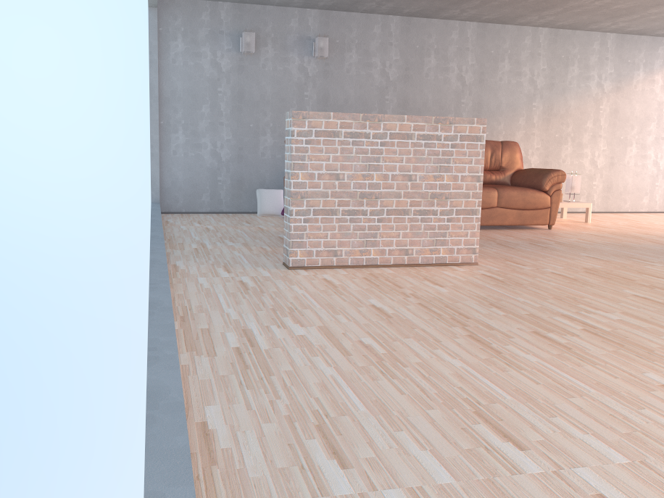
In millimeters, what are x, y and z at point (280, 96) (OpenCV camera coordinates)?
(-621, -1856, 7781)

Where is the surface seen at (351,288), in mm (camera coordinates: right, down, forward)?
(114, 233, 3833)

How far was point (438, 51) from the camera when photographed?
8226mm

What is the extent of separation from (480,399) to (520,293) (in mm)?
1764

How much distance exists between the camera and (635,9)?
24.3 feet

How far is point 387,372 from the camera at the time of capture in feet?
7.86

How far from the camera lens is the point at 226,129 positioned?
767 centimetres

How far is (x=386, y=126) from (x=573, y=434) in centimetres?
285

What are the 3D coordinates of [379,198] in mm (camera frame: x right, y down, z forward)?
(327, -351, 4451)

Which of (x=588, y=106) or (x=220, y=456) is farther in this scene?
(x=588, y=106)

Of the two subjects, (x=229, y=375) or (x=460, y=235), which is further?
(x=460, y=235)

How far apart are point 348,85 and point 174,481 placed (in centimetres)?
715

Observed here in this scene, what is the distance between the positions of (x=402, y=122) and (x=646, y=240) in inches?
133

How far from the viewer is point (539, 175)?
278 inches

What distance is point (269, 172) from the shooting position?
7.89 metres

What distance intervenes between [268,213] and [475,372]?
213 inches

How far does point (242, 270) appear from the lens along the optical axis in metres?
4.30

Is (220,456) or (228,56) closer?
(220,456)

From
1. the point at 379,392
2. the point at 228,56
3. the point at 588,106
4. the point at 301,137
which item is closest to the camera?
the point at 379,392

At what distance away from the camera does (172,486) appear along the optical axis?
4.24ft

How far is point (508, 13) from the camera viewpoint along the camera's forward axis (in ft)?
25.4

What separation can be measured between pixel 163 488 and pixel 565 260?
436 centimetres

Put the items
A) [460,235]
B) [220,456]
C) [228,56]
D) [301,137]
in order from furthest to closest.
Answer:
[228,56] > [460,235] > [301,137] > [220,456]
